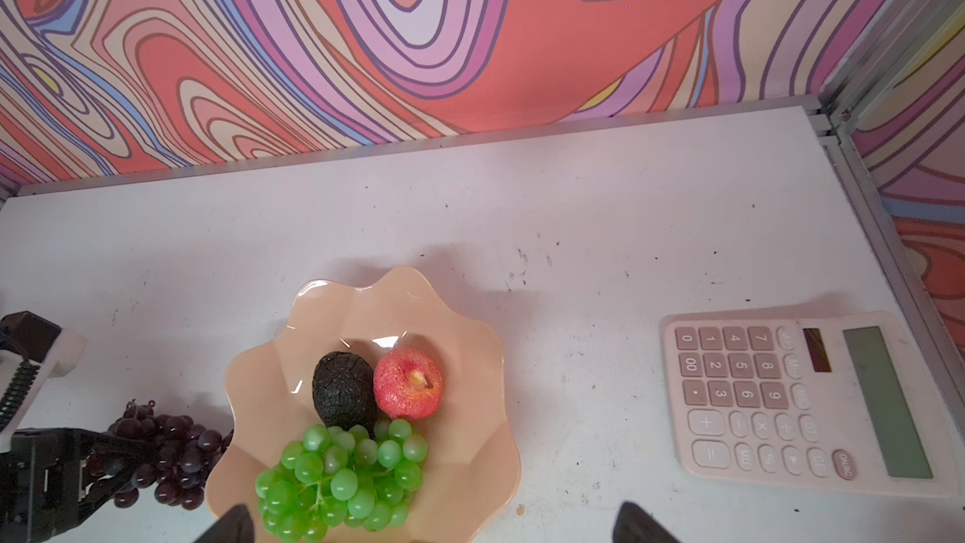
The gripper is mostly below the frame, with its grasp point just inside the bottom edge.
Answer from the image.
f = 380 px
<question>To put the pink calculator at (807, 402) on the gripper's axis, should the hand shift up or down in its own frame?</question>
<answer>down</answer>
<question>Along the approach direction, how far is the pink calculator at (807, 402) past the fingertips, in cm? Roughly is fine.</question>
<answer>approximately 18 centimetres</answer>
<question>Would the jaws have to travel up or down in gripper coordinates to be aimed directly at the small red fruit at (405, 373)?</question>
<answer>down</answer>
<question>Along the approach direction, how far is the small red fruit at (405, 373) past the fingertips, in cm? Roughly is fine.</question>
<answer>approximately 20 centimetres</answer>
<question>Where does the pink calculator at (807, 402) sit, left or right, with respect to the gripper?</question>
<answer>right</answer>
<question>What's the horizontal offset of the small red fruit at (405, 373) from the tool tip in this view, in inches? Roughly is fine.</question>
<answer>1 inch left</answer>
